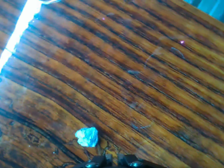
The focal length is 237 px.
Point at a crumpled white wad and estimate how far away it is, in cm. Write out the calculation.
Position in the image: (87, 137)
Opposite edges: (75, 137), (98, 137)
Span in pixels = 98 - 75 = 23 px
Real span ~ 3.4 cm
Distance = focal length * real span / span in pixels = 237 * 3.4 / 23 = 35.0 cm
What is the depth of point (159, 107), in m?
0.318
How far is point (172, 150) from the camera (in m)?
0.325
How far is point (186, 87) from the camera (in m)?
0.307
